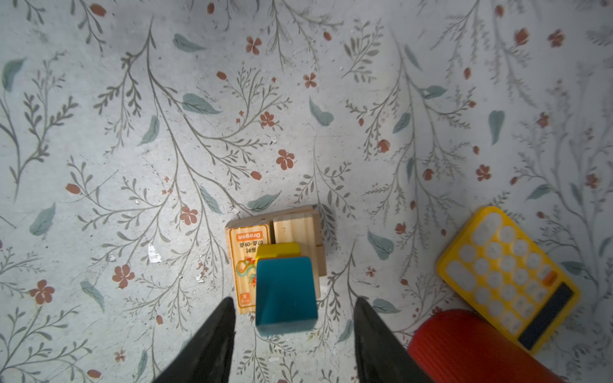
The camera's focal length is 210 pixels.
**will need to grip the teal block at pixel (x=286, y=304), how wide is it**
approximately 1.2 in

**Depth of the teal block at pixel (x=286, y=304) from the viewer?**
approximately 4.3 in

**Tell me how far into the scene the yellow calculator at pixel (x=495, y=266) sits, measured from the camera.**
approximately 8.4 in

